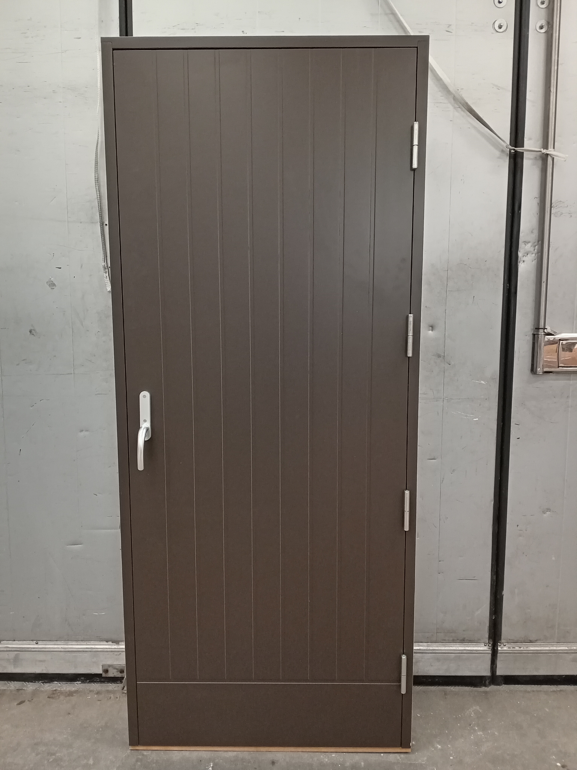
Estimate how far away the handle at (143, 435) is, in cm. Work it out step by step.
Edges: (146, 391), (142, 469)
True size ~ 22.4 cm
Apparent size = sqrt((146 - 142)**2 + (469 - 391)**2) = 78 px
Focal length ~ 600 px
Distance from the camera = focal length * true size / apparent size = 600 * 22.4 / 78 = 172.3 cm
